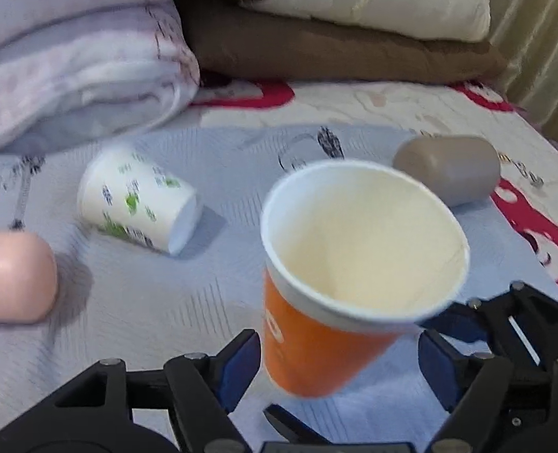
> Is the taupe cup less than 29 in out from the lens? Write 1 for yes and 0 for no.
1
